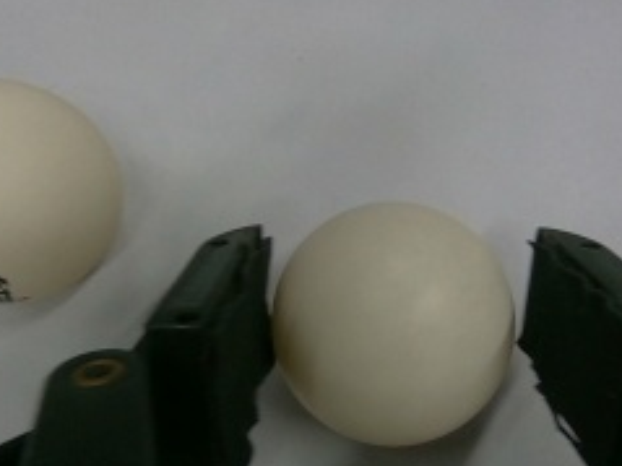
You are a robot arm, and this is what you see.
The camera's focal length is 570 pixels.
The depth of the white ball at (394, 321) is 0.075m.
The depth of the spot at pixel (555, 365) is 0.081m.
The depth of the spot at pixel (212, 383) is 0.067m.
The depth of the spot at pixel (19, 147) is 0.095m.
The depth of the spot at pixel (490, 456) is 0.104m.
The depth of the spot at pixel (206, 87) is 0.140m.
